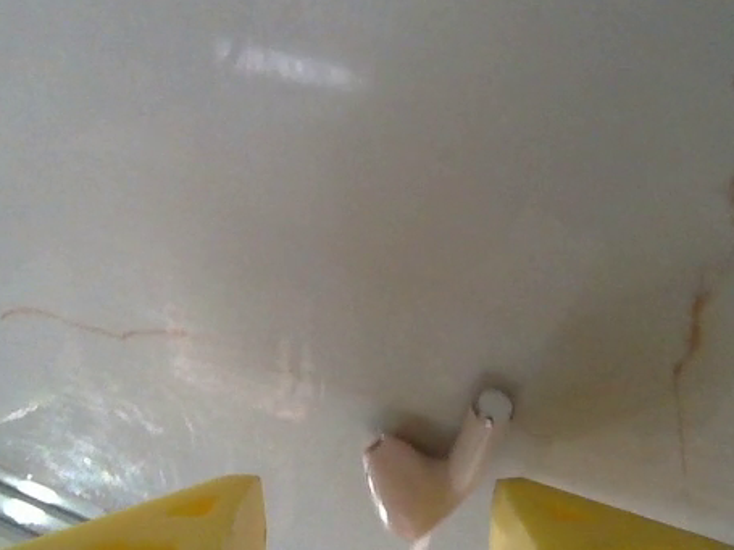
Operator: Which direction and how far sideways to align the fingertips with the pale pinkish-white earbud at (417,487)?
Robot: right: 0.6 cm
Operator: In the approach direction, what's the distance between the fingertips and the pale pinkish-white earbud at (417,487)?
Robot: 0.8 cm
